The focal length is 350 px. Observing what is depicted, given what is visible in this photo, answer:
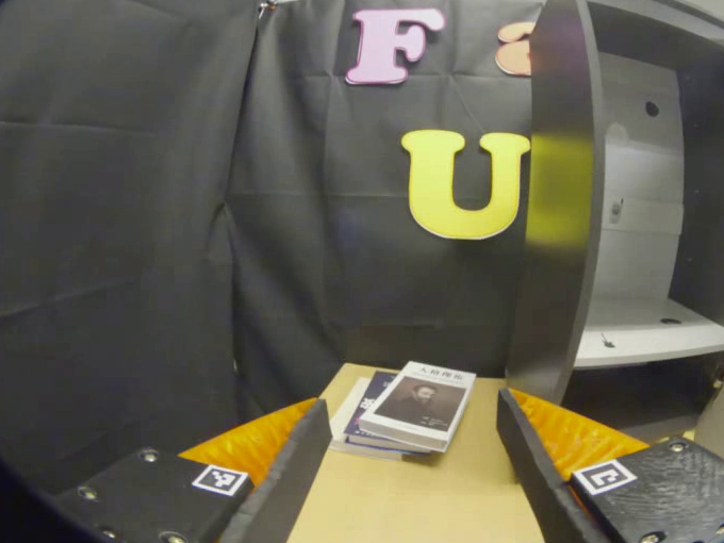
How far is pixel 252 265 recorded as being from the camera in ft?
3.293

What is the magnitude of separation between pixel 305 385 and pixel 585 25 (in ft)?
3.998

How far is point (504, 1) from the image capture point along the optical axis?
714 millimetres

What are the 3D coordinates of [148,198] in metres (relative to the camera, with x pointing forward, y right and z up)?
(0.731, -0.555, 0.188)

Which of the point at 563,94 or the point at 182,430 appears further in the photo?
the point at 182,430

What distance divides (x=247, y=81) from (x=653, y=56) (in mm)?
1155

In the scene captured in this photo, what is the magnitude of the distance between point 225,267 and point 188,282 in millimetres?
153

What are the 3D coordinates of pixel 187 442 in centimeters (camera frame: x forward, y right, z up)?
(85.2, -57.3, -62.5)

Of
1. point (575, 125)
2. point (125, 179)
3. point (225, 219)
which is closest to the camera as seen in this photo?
point (575, 125)

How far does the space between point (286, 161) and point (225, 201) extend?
0.242 m

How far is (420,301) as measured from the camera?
928 mm

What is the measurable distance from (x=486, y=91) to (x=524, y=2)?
0.483m

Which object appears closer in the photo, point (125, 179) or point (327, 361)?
point (125, 179)

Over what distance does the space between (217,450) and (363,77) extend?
105.8 cm

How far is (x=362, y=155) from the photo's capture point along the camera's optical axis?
90.0cm

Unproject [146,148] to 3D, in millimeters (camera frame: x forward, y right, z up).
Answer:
(712, -585, 336)

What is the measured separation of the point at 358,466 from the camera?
0.594 metres

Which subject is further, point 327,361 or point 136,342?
point 327,361

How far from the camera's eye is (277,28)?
874 mm

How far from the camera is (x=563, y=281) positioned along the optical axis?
16.31 inches

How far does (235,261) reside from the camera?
3.304 ft

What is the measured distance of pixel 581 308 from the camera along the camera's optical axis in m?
0.354

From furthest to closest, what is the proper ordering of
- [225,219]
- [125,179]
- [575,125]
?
[225,219], [125,179], [575,125]
